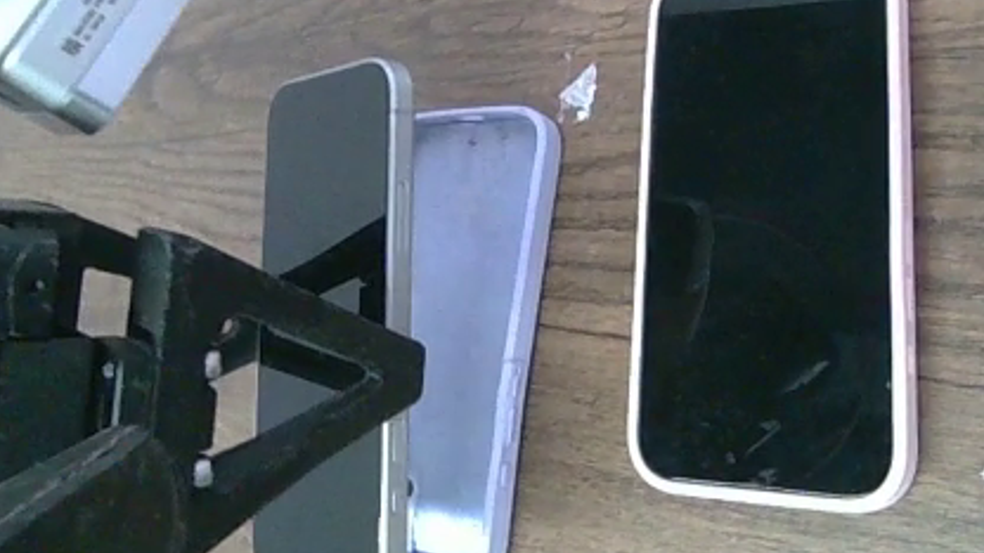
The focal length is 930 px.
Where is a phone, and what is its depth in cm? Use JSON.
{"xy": [772, 395], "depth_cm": 23.2}
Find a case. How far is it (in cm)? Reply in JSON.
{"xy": [488, 159], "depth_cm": 32.0}
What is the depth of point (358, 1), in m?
0.388
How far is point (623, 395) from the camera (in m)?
0.269
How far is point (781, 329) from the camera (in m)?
0.235
